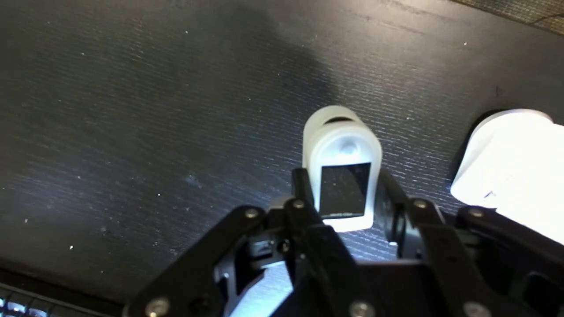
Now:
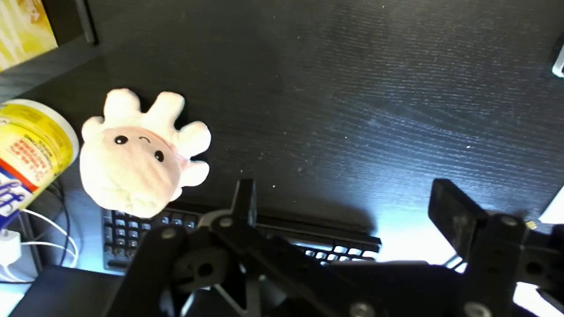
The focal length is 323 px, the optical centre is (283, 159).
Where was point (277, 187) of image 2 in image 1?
[77, 250]
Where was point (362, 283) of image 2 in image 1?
on the gripper
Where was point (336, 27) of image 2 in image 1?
[130, 49]
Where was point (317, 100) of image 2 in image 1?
[115, 139]
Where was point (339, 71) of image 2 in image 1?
[140, 106]
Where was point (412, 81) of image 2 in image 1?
[234, 133]
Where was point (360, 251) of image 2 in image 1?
out of view
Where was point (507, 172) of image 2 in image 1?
hidden
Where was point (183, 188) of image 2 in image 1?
out of view
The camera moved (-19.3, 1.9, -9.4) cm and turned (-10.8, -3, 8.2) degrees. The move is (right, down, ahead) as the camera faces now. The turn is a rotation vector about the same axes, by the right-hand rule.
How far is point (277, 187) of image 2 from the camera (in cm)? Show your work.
Match in image 1: (77, 250)
Lens distortion: small
Without the rotation = (77, 250) rotated by (10.8, 3, -8.2) degrees = (117, 210)
Shift in x = 117 − 277 = -160 px
Pixels from centre = 117 − 283 = -166 px
Depth = (focal length × move right − pixels from centre × move ahead) / shift = (323 × (-19.3) − (-166) × (-9.4)) / (-160) = (-6233.9 − 1560.4) / (-160) = -7794.3 / (-160) = 48.7 cm
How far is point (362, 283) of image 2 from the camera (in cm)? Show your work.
Match in image 1: it moves with the camera, so can't triangulate
Depth ≈ 8.9 cm
